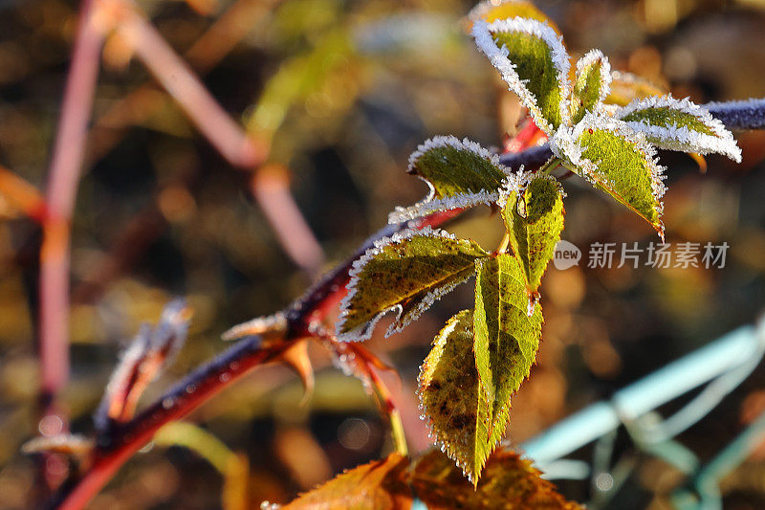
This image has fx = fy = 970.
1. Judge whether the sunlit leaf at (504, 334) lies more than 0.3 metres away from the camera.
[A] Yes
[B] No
B
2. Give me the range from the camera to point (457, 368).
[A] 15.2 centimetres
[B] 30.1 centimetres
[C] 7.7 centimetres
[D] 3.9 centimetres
A
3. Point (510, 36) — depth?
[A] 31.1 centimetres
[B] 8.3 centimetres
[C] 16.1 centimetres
C
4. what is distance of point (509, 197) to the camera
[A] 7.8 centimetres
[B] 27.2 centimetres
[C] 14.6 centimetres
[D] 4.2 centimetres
C
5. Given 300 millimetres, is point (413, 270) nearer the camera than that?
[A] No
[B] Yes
B
